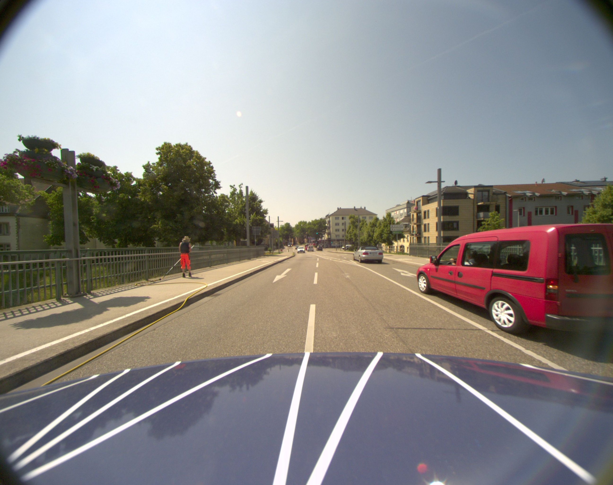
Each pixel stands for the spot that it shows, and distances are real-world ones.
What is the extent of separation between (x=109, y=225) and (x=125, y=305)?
98.8ft

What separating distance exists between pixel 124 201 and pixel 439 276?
113 ft

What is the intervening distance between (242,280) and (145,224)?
2504 cm

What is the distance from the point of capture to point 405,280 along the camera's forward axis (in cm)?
928

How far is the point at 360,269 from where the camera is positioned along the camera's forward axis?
1321 centimetres

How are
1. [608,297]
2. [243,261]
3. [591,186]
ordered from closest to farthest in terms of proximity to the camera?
[608,297]
[243,261]
[591,186]

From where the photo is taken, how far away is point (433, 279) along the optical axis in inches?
225

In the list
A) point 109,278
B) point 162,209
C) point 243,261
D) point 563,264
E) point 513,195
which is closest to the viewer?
point 563,264

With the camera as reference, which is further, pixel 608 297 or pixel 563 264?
pixel 563 264

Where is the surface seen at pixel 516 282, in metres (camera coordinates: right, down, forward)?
(3.75, 0.67, 3.87)

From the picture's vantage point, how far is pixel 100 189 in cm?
637

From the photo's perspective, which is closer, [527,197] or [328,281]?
[328,281]

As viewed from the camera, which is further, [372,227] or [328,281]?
[372,227]

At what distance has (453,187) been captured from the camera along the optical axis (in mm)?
42565

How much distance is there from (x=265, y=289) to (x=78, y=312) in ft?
15.7

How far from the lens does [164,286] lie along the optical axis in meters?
8.03

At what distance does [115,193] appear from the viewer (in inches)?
267

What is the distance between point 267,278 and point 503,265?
342 inches

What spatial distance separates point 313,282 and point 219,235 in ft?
78.1

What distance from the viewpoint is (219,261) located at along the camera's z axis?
1449cm

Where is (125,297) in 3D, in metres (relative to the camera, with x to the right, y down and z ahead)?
(-5.46, 1.58, 6.45)

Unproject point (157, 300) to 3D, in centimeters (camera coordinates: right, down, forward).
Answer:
(-429, 159, 614)

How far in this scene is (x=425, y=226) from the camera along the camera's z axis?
147ft
